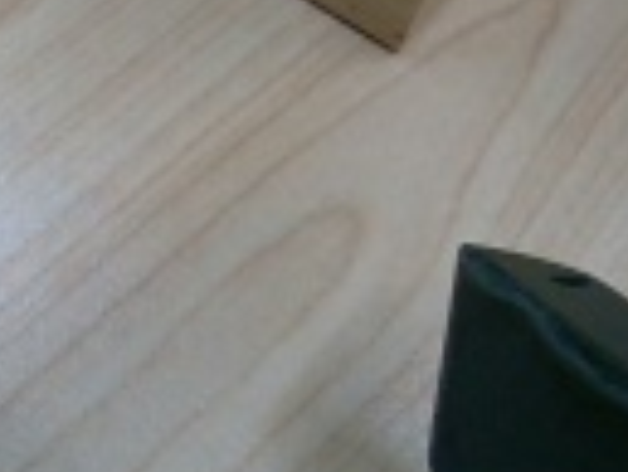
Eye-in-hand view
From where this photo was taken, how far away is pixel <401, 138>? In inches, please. Pixel <401, 138> sits about 5.3 inches away.
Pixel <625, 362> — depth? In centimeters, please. Somewhere near 7.6 centimeters.
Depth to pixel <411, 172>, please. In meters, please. 0.133 meters or so.
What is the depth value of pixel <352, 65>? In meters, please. Around 0.140 meters.
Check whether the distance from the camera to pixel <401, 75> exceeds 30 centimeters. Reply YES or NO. NO.
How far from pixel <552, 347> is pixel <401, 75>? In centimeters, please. 6.7 centimeters or so.
